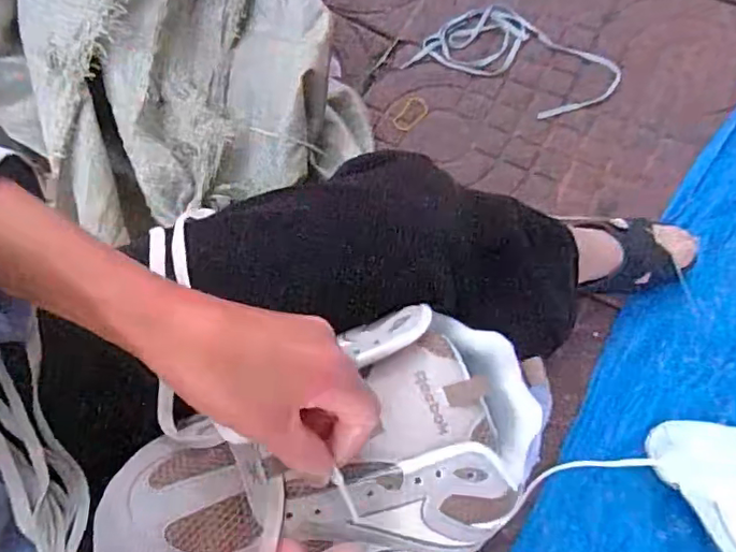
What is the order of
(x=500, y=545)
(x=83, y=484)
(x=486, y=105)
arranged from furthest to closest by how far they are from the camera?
(x=486, y=105), (x=500, y=545), (x=83, y=484)

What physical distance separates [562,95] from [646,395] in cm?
40.8

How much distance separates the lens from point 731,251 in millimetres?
756

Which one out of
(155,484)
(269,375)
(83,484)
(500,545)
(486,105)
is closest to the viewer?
(269,375)

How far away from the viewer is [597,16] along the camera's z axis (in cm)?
91.1

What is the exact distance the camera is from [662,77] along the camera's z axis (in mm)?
867

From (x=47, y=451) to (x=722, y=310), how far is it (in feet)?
2.33

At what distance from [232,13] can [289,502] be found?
62.8 centimetres

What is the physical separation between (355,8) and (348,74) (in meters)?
0.12

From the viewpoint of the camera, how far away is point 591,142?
0.82m

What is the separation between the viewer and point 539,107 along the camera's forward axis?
84.0cm

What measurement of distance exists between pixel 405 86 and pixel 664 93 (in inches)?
13.39

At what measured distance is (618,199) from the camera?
0.78 metres

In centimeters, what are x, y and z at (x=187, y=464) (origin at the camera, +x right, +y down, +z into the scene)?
(-9.3, 9.7, 29.2)

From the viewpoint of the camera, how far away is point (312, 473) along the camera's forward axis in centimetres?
27.7

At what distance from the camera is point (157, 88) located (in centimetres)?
65.4

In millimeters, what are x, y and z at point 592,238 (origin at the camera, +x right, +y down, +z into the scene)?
(240, -38, 682)

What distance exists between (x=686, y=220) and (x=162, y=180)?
613 millimetres

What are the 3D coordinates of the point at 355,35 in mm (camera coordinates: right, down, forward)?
(-23, -343, 887)

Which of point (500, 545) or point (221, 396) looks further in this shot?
point (500, 545)

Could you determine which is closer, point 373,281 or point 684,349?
point 373,281

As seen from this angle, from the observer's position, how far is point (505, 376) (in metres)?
0.35

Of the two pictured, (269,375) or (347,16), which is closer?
(269,375)
